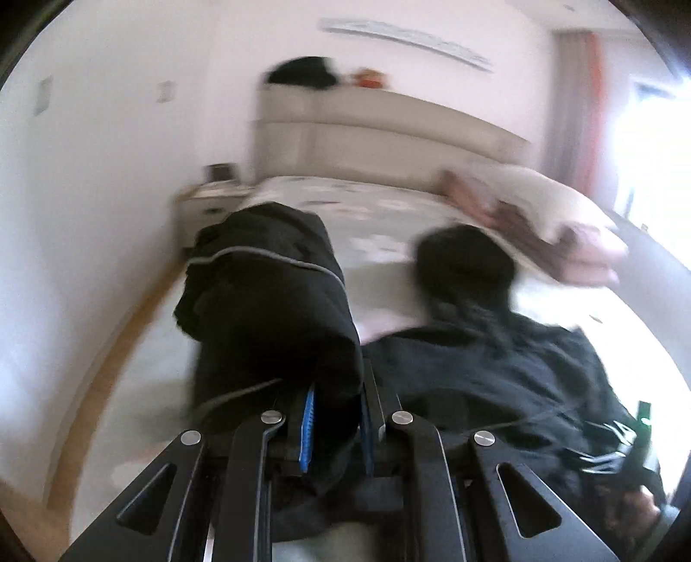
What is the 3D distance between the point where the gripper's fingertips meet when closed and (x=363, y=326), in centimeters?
29.1

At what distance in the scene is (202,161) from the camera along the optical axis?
61.02 inches

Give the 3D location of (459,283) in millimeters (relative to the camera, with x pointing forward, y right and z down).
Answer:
(521, 247, -23)

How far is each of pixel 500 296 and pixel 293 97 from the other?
59.92 inches

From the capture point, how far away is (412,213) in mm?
1069

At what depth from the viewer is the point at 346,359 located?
0.303 feet

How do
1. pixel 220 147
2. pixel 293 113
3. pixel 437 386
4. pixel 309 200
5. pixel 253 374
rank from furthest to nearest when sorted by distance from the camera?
pixel 220 147 → pixel 293 113 → pixel 309 200 → pixel 437 386 → pixel 253 374

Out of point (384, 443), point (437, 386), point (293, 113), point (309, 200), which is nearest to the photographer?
point (384, 443)

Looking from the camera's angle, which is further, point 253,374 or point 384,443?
point 253,374

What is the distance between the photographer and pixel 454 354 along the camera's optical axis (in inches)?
13.69

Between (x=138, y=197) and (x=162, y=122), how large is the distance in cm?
47.2

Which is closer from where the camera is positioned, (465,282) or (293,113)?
(465,282)

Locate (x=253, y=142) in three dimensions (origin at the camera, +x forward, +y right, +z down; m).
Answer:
(1.522, -0.591, -1.023)

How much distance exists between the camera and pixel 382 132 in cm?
139.1

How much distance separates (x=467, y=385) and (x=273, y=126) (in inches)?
63.69

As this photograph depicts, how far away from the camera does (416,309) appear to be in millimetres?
477

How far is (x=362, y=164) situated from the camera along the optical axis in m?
1.455

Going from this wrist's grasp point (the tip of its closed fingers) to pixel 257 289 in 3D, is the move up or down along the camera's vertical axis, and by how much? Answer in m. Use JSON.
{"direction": "up", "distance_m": 0.037}

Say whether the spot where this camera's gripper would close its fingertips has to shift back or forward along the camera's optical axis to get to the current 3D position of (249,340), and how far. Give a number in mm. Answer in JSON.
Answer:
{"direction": "back", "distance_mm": 36}

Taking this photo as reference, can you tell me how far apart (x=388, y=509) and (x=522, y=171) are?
146.3 cm

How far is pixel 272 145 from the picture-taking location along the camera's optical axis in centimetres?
137.5

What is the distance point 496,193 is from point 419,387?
1227mm

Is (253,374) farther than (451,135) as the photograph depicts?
No

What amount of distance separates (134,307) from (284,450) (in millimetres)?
1466

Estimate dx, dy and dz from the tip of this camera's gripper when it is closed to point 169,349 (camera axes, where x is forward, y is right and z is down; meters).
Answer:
(0.188, -0.245, 0.045)

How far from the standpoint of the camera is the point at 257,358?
0.098 meters

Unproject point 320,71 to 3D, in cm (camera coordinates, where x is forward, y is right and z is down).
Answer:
(119.0, -12.3, -134.1)
